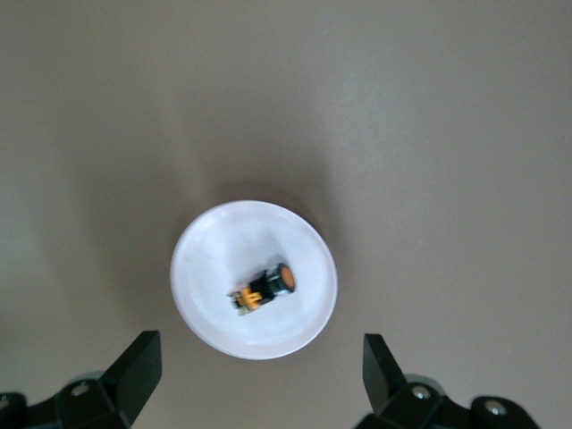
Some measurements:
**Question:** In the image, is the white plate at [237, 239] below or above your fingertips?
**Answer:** above

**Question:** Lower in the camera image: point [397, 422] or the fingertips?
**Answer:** point [397, 422]

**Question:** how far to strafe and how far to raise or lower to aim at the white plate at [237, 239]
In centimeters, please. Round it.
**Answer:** left: 4, up: 1

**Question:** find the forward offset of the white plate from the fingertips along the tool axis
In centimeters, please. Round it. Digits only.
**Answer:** 23

